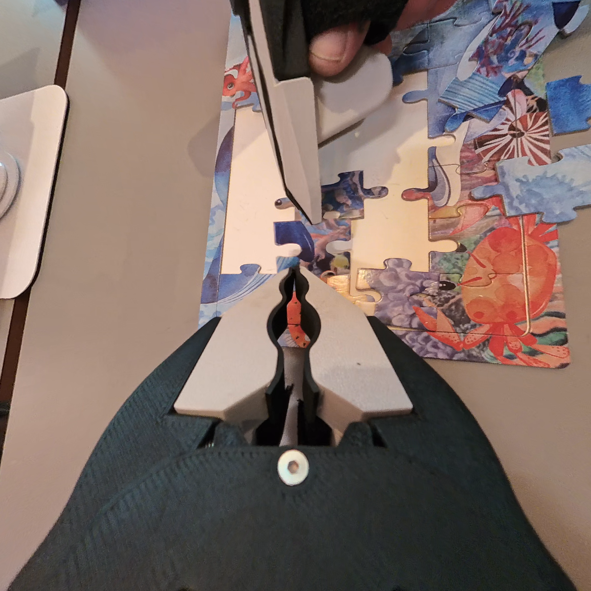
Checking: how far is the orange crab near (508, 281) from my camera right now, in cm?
roughly 13.7 cm

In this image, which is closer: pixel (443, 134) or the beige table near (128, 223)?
pixel (443, 134)

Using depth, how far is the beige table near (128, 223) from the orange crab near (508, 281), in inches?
roughly 10.9 in

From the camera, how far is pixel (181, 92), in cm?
roughly 21.8 cm

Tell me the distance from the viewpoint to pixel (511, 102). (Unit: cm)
roughly 14.9 cm

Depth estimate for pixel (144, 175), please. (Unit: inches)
roughly 8.5 in

